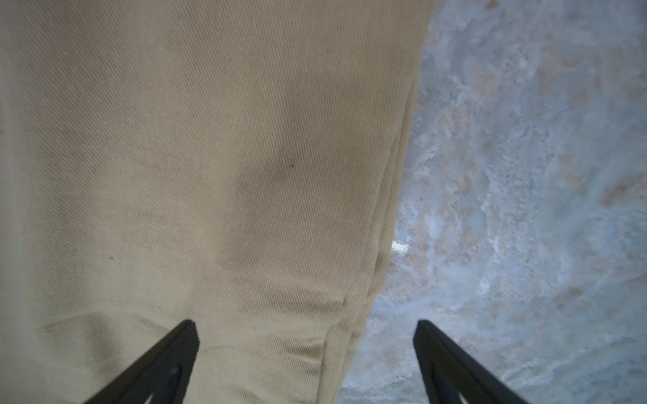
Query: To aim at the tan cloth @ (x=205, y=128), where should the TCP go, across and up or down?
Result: 5.3 centimeters to the left and 6.8 centimeters up
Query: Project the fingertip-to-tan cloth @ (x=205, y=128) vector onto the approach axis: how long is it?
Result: 5.1 centimeters
